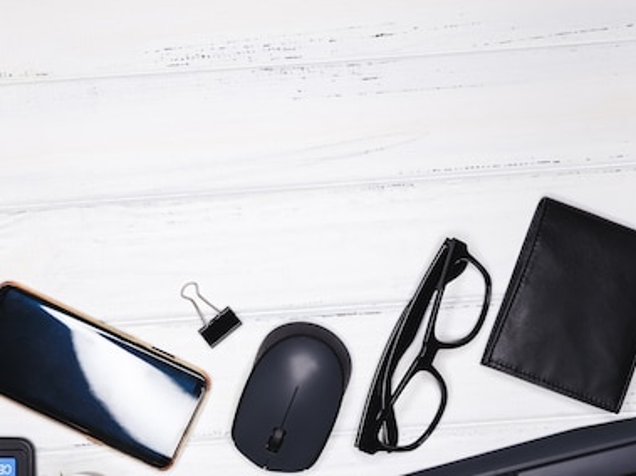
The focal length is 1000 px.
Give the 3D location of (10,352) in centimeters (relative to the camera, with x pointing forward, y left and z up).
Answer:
(92, 29, -11)

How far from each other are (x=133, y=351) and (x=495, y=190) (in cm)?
38

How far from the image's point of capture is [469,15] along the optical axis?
3.14 ft

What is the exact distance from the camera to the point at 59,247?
3.07 ft

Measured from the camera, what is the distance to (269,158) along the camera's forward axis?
948 millimetres

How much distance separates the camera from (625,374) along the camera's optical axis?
0.96 meters

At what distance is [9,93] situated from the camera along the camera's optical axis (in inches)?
36.6

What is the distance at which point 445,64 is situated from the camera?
0.96 meters

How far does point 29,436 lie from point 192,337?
0.59 ft

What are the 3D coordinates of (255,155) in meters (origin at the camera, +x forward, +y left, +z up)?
(0.95, 0.06, 0.08)

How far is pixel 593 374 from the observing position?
95cm

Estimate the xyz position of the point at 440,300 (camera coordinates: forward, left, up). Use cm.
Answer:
(94, -11, -6)

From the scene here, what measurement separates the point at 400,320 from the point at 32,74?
0.42 metres

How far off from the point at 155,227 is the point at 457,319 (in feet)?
1.00

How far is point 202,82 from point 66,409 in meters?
0.33

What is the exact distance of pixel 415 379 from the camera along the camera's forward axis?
0.96 metres

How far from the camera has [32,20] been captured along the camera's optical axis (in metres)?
0.93

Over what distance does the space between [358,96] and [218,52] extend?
14cm
